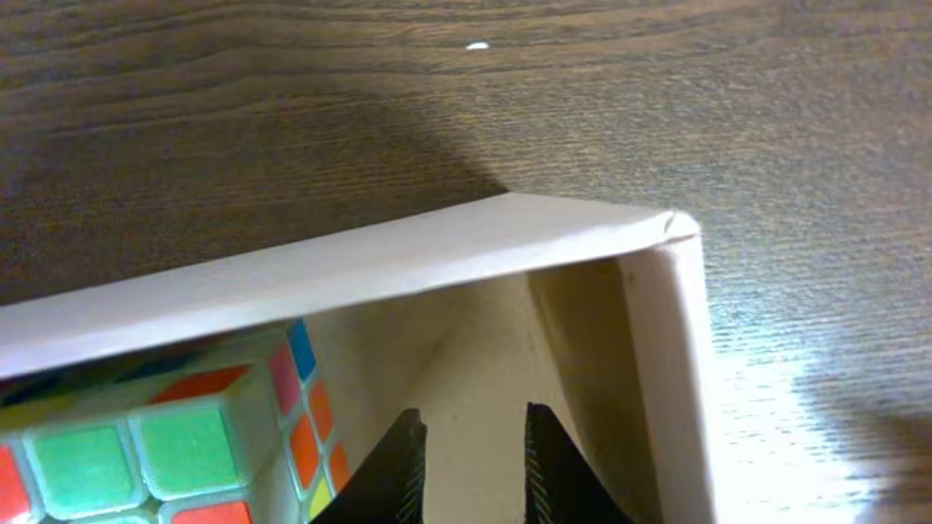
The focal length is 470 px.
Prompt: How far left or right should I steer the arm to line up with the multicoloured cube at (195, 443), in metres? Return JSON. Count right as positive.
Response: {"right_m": -0.051}

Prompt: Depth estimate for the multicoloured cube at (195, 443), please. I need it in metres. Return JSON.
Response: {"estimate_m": 0.089}

